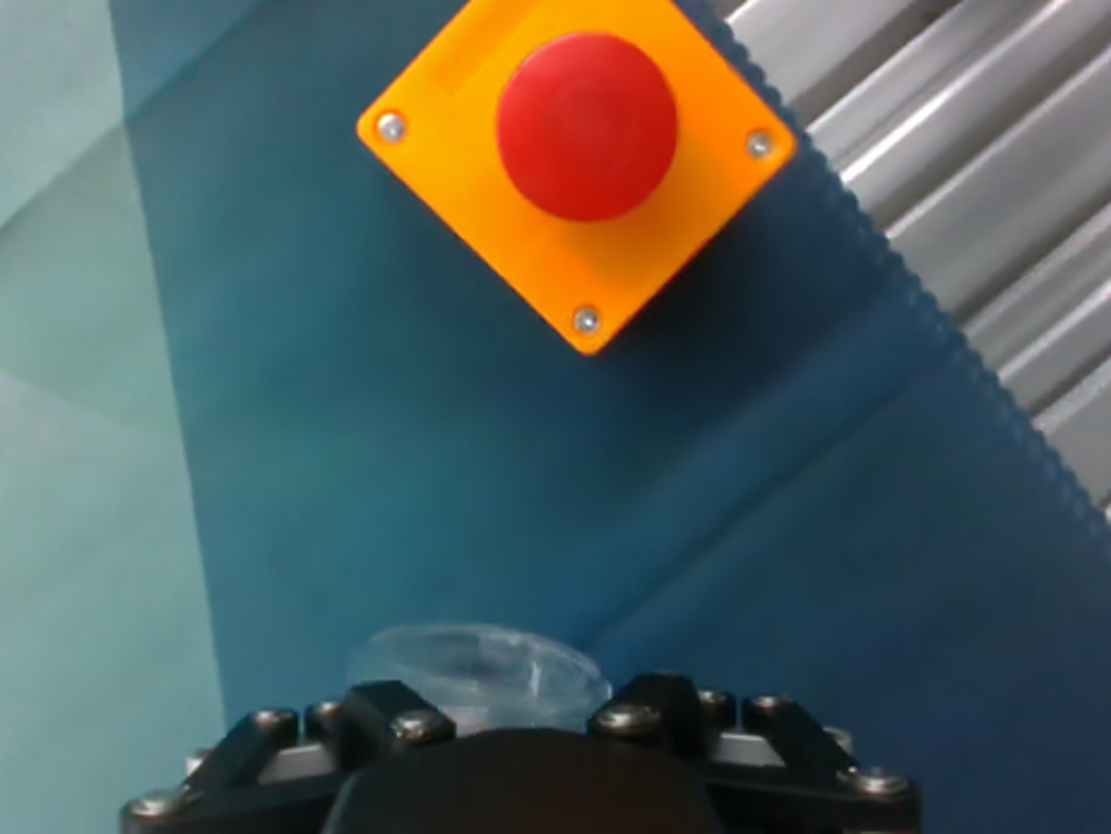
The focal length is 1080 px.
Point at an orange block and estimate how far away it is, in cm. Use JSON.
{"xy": [590, 219], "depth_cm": 23.8}
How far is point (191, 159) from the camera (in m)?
0.309
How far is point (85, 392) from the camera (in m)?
0.318
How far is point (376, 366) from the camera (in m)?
0.322
